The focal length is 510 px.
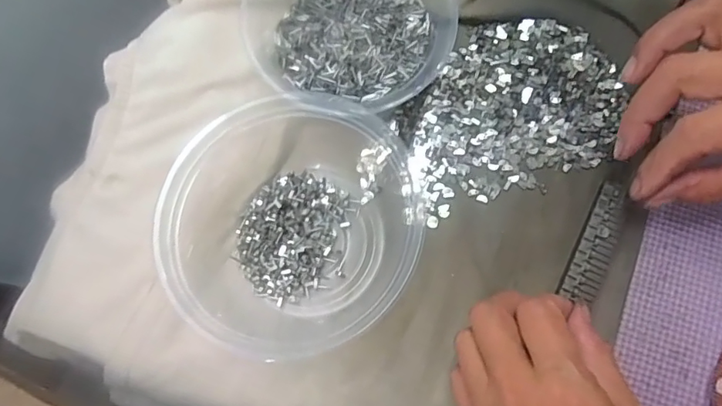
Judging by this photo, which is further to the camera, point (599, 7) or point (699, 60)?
point (599, 7)

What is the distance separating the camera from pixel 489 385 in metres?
0.233

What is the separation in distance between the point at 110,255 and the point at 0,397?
91 mm

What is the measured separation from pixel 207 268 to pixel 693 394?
0.907 feet

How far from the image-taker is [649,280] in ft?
0.946

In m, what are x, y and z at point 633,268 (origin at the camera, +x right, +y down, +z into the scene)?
(0.153, 0.037, 0.283)

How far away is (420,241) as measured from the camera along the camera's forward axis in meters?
0.295

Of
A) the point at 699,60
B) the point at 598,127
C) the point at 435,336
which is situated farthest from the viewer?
the point at 598,127

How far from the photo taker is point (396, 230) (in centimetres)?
29.7

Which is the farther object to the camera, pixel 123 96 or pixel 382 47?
pixel 123 96

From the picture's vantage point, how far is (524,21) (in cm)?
32.3

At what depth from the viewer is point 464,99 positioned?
1.033 ft

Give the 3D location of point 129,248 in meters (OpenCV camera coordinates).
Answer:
(-0.143, 0.028, 0.311)

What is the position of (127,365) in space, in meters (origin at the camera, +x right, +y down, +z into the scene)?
(-0.135, 0.094, 0.293)

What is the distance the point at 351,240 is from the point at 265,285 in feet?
0.186

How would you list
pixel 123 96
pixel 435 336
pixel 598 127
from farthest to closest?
pixel 123 96
pixel 598 127
pixel 435 336

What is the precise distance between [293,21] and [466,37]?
0.369 ft

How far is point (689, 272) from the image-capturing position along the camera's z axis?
28.8 cm

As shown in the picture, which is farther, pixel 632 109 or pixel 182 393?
pixel 182 393

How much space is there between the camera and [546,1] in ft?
1.058

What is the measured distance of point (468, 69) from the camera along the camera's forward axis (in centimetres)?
32.1

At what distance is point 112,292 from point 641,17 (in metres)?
0.363

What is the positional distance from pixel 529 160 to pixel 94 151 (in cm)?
28.1
